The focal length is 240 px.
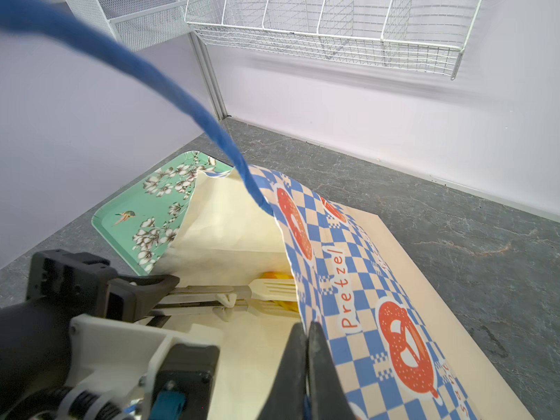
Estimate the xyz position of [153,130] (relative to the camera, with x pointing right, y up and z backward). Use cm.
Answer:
(-39.1, 23.6, -78.4)

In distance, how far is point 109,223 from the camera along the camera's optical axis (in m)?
0.613

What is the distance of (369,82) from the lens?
1.720 feet

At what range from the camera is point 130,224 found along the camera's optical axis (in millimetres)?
599

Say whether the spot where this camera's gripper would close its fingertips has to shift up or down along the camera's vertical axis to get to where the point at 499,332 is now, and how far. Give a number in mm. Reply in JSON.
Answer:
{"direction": "down", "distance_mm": 125}

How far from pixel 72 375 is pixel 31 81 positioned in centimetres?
67.5

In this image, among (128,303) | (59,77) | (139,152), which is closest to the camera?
(128,303)

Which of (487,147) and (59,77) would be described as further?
(59,77)

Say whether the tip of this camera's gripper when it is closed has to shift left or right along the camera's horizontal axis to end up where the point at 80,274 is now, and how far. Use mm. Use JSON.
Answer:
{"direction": "left", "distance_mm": 137}

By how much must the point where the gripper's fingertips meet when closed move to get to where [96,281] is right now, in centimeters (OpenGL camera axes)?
(-12.6, 0.5, -7.1)

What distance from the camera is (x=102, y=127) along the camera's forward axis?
2.259 ft

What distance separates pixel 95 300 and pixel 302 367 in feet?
0.514

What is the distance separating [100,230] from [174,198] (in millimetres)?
164

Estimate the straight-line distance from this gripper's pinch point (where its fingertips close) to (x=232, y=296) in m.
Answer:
0.196

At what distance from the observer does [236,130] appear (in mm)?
816

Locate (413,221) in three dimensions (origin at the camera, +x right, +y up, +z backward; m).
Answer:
(0.282, -0.022, -0.469)

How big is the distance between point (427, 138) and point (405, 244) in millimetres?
254

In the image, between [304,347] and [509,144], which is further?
[509,144]

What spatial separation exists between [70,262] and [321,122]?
627 mm

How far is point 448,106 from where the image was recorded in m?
0.453

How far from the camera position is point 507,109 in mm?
394

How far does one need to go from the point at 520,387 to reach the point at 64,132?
996 millimetres

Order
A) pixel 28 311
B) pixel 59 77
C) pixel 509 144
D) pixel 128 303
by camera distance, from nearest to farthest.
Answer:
pixel 28 311
pixel 128 303
pixel 509 144
pixel 59 77

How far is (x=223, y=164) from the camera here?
26.75 inches

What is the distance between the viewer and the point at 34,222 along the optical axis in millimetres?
658

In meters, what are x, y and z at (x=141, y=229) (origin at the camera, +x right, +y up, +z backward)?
(-0.313, -0.040, -0.581)

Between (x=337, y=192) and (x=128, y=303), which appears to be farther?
(x=337, y=192)
